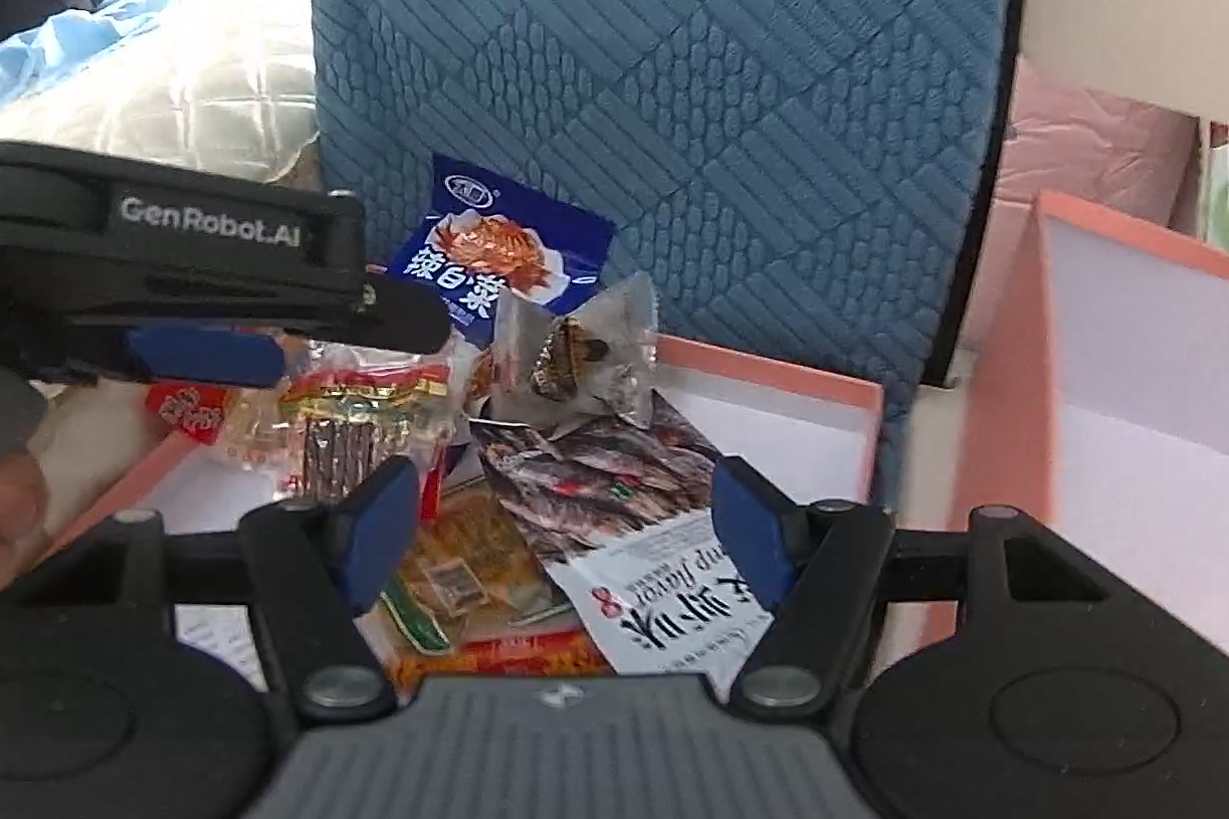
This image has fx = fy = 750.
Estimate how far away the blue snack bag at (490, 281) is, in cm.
43.0
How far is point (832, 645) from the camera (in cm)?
6.2
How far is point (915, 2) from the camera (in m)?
0.275
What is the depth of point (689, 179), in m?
0.371
